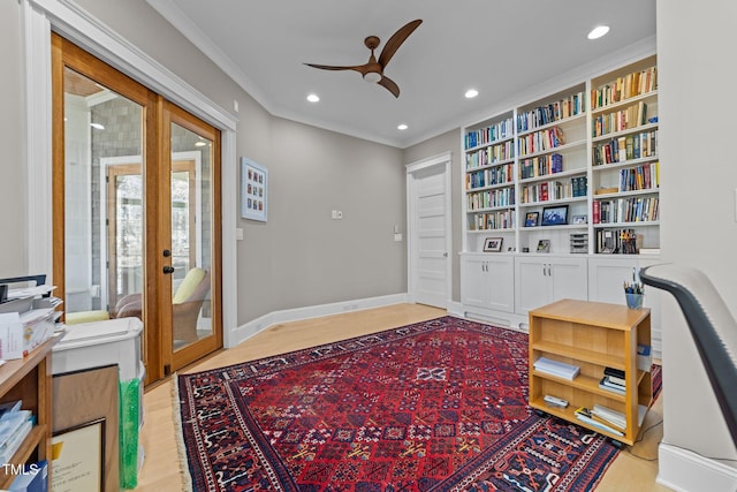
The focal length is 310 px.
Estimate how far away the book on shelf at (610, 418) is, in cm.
158.5
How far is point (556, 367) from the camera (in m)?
1.771
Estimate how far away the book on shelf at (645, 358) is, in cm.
177.4
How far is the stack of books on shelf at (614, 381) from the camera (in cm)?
156.7
